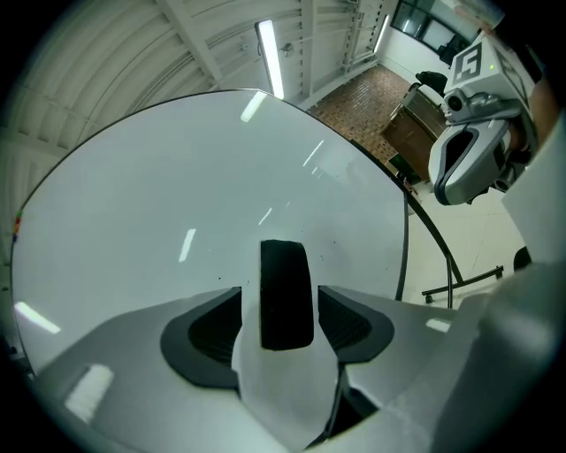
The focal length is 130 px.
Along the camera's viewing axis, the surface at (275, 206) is 20.7cm out.
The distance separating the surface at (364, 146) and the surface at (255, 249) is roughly 286.8cm.
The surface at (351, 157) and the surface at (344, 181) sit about 16.5cm from each other.
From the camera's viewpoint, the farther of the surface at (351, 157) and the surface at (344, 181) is the surface at (351, 157).
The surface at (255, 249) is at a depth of 16.5cm.
